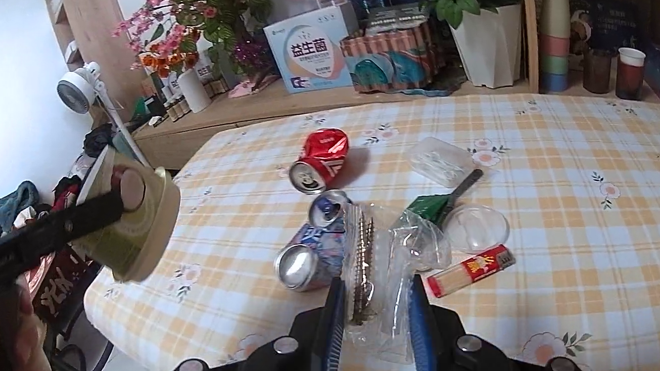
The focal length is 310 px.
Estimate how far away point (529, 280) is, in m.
0.26
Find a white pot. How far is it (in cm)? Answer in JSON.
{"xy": [488, 38], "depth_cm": 53.3}
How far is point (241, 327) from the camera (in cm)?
29.5
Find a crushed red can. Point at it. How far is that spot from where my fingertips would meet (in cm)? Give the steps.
Where the fingertips would meet: at (378, 296), depth ≈ 12.9 cm
Crushed red can: at (325, 147), depth ≈ 45.0 cm
Forward = object depth − fingertip depth = 45.0 − 12.9 = 32.1 cm
Right of the fingertips ≈ -7.5 cm
Down from the fingertips ≈ -12.9 cm
Total distance = √(forward² + right² + down²) = √(32.1² + (-7.5)² + (-12.9)²) = 35.4 cm
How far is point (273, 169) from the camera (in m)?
0.52
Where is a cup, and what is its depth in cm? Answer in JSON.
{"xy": [626, 83], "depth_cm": 46.7}
